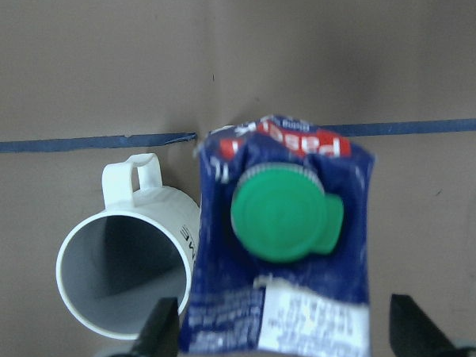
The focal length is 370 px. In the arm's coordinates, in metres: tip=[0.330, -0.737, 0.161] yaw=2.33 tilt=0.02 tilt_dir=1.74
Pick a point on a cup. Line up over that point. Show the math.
Cup: at (127, 257)
Where the gripper would land: (282, 308)
Offset right in the image ≈ -0.115 m
Offset up in the image ≈ -0.023 m, ignoring height (the point only appears above the landing spot because of the viewpoint)
Image right, in the arm's axes = (cos(yaw), sin(yaw)) = (cos(2.33), sin(2.33)) = (-0.688, 0.725)
Image up, in the arm's axes = (-sin(yaw), cos(yaw)) = (-0.725, -0.688)
Move = offset right · image right + offset up · image up = -0.115 · (-0.688, 0.725) + (-0.023) · (-0.725, -0.688) = (0.096, -0.068) m
Goal = tip + move = (0.330, -0.737) + (0.096, -0.068) = (0.426, -0.805) m
Distance to move = √(0.096² + (-0.068)²) = 0.118 m
Lined up already (within 0.02 m)? 0.118 ≥ 0.02, so no
